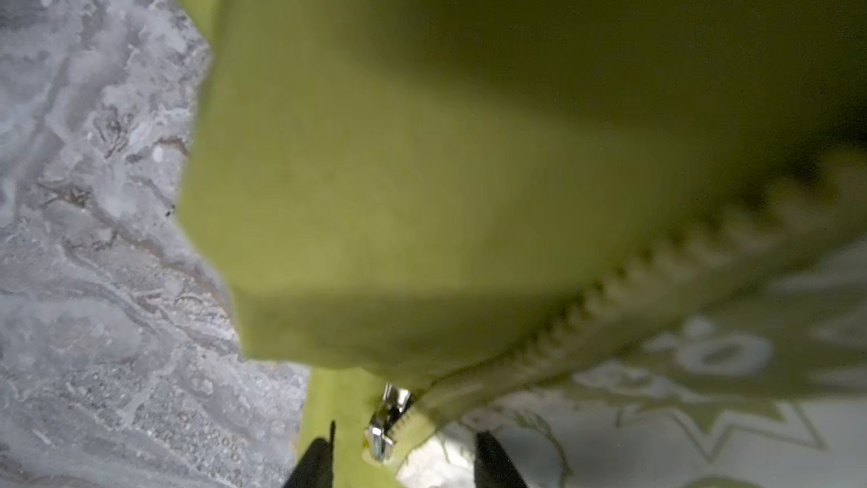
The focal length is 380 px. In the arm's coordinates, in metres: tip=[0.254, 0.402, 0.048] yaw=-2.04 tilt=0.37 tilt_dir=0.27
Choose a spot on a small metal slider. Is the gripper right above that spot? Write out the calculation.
Small metal slider: at (383, 432)
Spot straight below the gripper: (415, 414)
Gap right in the image ≈ -0.012 m
Gap up in the image ≈ -0.013 m
Image right, in the arm's axes = (cos(yaw), sin(yaw)) = (cos(-2.04), sin(-2.04)) = (-0.452, -0.892)
Image up, in the arm's axes = (-sin(yaw), cos(yaw)) = (0.892, -0.452)
Move = gap right · image right + gap up · image up = -0.012 · (-0.452, -0.892) + (-0.013) · (0.892, -0.452) = (-0.006, 0.017) m
New position = tip + move = (0.254, 0.402) + (-0.006, 0.017) = (0.248, 0.419) m
Length of the move = √((-0.006)² + 0.017²) = 0.018 m
Lined up (within 0.02 m)? 0.018 < 0.02, so yes
